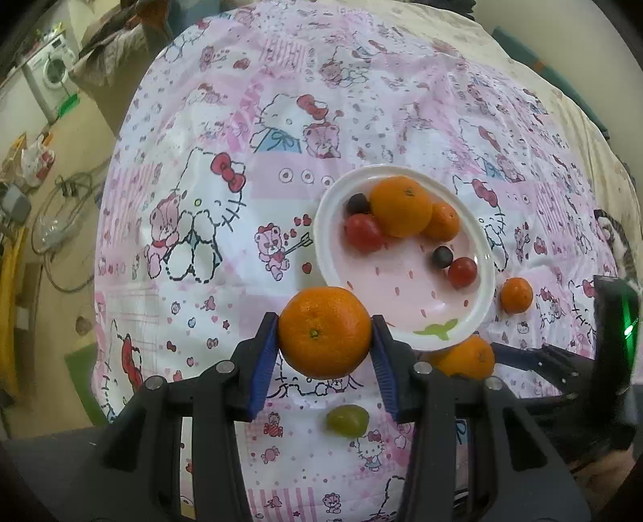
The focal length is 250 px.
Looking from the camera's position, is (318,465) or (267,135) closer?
(318,465)

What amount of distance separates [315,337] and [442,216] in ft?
0.646

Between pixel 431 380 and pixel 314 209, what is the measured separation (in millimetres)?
191

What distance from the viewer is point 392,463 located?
0.150 meters

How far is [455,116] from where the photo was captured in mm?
349

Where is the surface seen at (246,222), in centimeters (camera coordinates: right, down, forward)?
(-6.9, -3.1, 21.2)

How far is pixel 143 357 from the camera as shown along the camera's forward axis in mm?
152

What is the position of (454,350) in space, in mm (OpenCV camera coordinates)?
(112, 79, 179)

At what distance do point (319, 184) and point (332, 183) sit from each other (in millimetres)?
15

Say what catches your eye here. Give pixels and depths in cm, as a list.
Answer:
- mandarin [324, 332]: 9.7 cm
- plate [484, 276]: 22.4 cm

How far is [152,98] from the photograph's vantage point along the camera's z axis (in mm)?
230

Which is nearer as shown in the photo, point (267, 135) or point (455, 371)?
point (455, 371)

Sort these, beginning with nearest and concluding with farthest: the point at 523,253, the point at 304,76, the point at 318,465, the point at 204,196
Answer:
the point at 318,465, the point at 204,196, the point at 523,253, the point at 304,76

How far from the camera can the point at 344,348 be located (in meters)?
0.096

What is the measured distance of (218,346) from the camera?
6.58 inches

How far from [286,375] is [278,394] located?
0.057 ft

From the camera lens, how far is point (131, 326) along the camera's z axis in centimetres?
16.5

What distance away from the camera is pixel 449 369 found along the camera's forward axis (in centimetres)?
17.3
